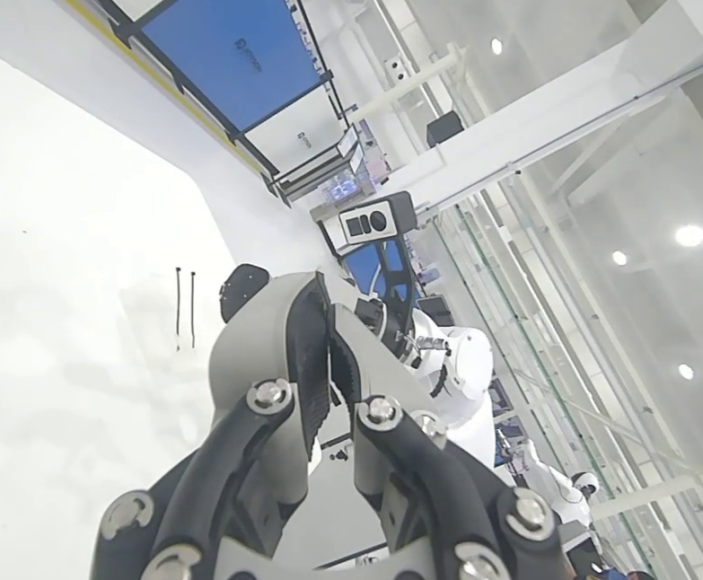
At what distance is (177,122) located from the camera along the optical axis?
240.3cm

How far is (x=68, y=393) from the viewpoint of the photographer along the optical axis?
0.993ft

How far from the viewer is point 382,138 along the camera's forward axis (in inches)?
190.30

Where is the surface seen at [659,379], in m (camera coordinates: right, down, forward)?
(3.277, 0.958, 4.450)

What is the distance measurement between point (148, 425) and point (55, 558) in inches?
5.30

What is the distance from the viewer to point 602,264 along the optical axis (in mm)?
4559

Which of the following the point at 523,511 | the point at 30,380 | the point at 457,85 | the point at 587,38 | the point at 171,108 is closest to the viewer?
the point at 523,511

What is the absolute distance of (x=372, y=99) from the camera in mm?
4680

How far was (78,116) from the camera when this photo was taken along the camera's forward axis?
0.499 metres

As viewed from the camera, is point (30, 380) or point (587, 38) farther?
point (587, 38)

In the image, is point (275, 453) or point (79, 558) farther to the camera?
point (79, 558)

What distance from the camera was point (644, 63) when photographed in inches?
115.03

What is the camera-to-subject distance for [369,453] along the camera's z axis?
0.087 m

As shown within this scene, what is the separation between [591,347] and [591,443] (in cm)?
111.8

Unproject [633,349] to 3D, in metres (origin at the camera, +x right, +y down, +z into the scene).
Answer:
(3.089, 0.662, 4.589)

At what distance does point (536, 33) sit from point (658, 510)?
5.134m

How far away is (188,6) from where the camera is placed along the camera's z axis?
2.239 meters

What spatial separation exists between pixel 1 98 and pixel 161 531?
514mm

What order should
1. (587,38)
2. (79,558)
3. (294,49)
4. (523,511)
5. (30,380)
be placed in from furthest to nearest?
(587,38) > (294,49) > (30,380) > (79,558) > (523,511)

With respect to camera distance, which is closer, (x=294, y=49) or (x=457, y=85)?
(x=294, y=49)

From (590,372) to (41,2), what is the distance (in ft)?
18.649

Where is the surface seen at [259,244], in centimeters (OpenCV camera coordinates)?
(-64.3, -30.7, 275.3)

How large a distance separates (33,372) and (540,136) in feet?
13.630
